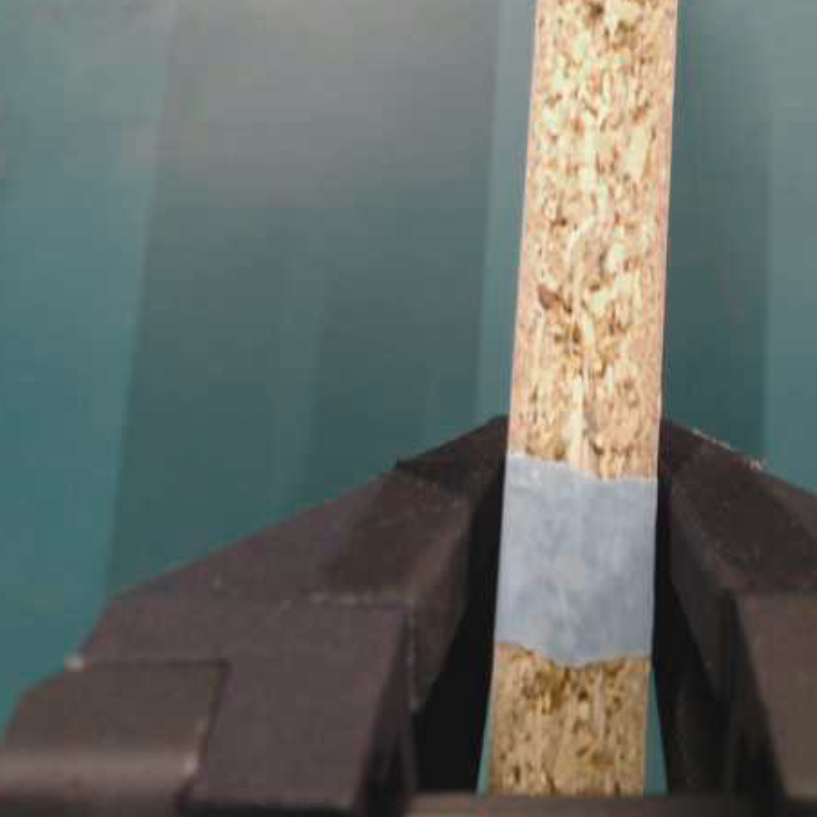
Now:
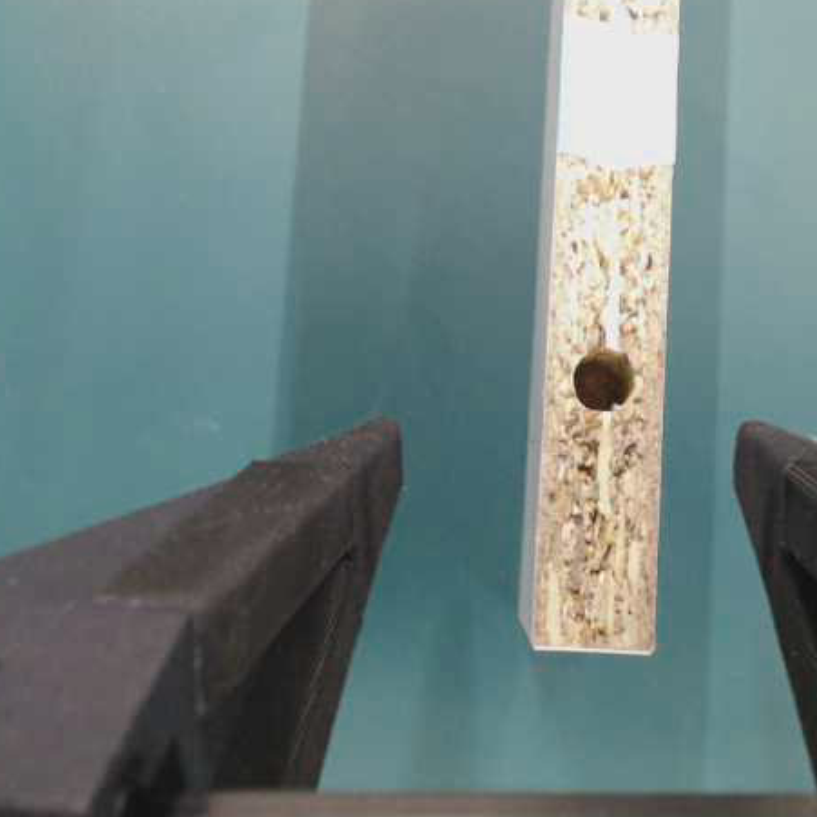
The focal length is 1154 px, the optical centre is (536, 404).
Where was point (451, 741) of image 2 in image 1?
out of view
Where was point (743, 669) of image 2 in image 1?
out of view
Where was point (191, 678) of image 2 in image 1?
on the gripper
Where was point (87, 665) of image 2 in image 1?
on the gripper
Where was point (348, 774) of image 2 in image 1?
out of view
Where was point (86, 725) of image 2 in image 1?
on the gripper
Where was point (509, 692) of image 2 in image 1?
out of view
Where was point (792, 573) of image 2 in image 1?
on the gripper
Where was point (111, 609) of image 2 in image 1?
on the gripper
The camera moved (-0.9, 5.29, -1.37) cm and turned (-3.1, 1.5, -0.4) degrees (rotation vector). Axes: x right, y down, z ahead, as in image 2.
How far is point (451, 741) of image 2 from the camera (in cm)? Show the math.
Same point in image 1: out of view, so can't triangulate
Depth ≈ 18.3 cm
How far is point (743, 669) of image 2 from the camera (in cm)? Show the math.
Same point in image 1: out of view, so can't triangulate
Depth ≈ 18.7 cm
